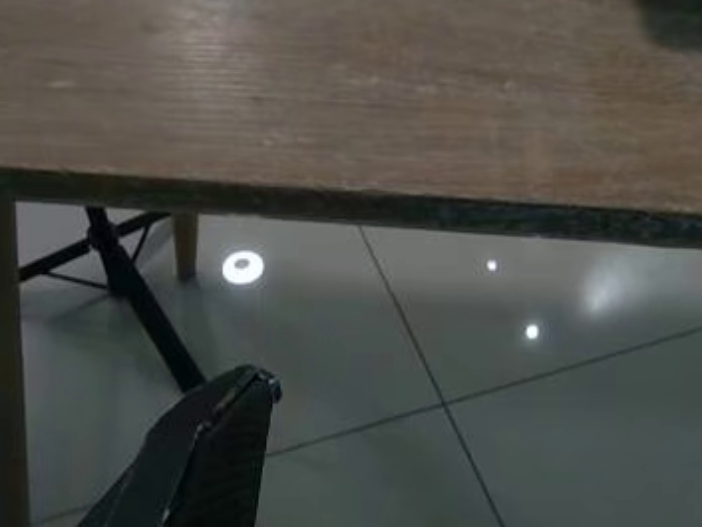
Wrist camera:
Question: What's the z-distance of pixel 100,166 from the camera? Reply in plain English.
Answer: Roughly 18.7 cm.

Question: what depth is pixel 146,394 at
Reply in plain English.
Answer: 99.0 cm.

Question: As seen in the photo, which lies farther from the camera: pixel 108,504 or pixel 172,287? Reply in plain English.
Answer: It would be pixel 172,287.

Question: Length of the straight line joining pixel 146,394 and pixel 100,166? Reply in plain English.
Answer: Close to 84.3 cm.

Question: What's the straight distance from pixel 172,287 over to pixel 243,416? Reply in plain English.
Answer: Best guess: 102.7 cm.

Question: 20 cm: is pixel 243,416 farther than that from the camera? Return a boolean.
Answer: False

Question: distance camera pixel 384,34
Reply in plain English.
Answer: About 23.3 cm.

